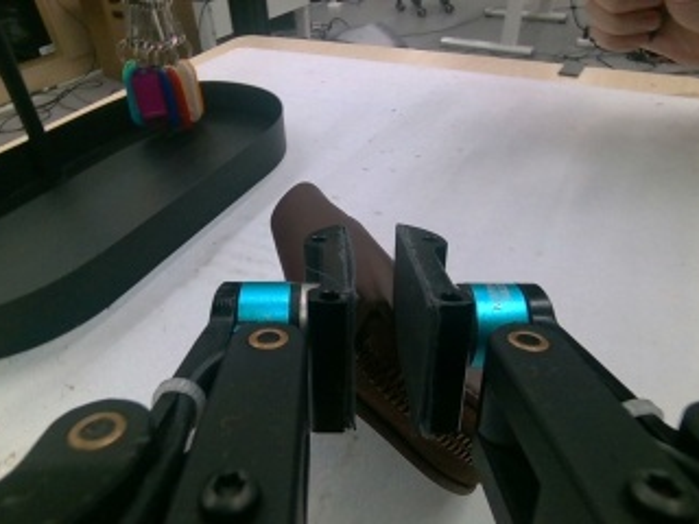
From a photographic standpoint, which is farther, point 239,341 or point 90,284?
point 90,284

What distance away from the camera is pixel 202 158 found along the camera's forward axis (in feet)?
1.173

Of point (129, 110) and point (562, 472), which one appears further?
point (129, 110)

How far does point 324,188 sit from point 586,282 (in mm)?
168

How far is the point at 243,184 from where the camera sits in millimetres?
313

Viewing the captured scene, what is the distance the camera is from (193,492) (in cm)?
4.7

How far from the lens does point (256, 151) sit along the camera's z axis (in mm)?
317

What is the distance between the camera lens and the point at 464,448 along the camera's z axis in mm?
128

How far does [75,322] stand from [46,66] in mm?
2631

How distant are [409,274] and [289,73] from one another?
0.461m

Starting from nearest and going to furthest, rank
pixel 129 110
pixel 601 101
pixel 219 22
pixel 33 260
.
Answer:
pixel 33 260 → pixel 129 110 → pixel 601 101 → pixel 219 22

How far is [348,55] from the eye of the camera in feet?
1.774

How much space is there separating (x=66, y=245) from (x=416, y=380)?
265 millimetres

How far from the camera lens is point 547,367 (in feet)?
0.222

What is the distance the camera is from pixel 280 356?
0.068m

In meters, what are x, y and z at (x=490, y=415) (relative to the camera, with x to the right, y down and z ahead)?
(0.023, 0.025, 0.078)

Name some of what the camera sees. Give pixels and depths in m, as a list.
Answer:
- pouch (381,361): 0.122 m

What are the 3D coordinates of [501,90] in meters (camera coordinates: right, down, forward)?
(0.140, -0.159, 0.444)
